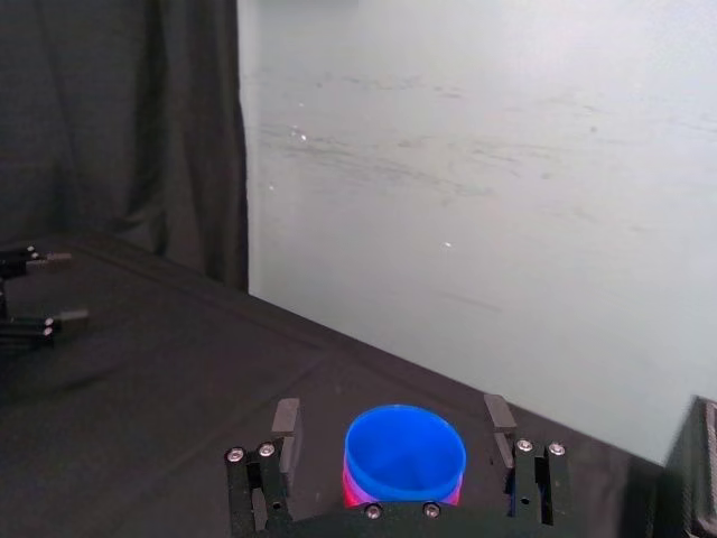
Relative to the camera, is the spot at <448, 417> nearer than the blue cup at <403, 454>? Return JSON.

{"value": false}

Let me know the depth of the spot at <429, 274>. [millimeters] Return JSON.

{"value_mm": 774}

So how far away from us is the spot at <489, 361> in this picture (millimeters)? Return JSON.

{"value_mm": 759}

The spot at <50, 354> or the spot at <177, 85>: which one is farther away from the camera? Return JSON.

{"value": "spot at <177, 85>"}

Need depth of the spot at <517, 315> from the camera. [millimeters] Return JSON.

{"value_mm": 707}

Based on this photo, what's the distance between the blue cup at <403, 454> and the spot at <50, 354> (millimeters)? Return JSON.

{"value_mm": 389}

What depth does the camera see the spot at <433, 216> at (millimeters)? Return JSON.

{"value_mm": 739}

